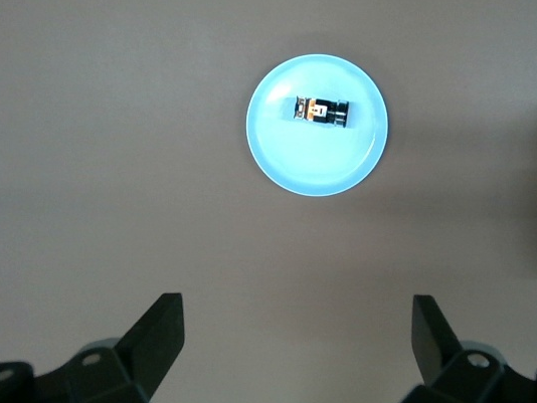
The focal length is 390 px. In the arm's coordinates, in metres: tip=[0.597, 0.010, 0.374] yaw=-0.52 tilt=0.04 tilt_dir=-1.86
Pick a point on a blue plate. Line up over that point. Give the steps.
Blue plate: at (311, 159)
Spot straight below the gripper: (312, 179)
Gap right in the picture ≈ 0.000 m
Gap up in the picture ≈ 0.028 m
Picture right, in the arm's axes = (cos(yaw), sin(yaw)) = (cos(-0.52), sin(-0.52)) = (0.868, -0.497)
Picture up, in the arm's axes = (-sin(yaw), cos(yaw)) = (0.497, 0.868)
Move = gap right × picture right + gap up × picture up = 0.000 × (0.868, -0.497) + 0.028 × (0.497, 0.868) = (0.014, 0.024) m
Goal = tip + move = (0.597, 0.010) + (0.014, 0.024) = (0.611, 0.034) m
Length of the move = √(0.014² + 0.024²) = 0.028 m
Lined up before the move (within 0.02 m)? 0.028 ≥ 0.02, so no
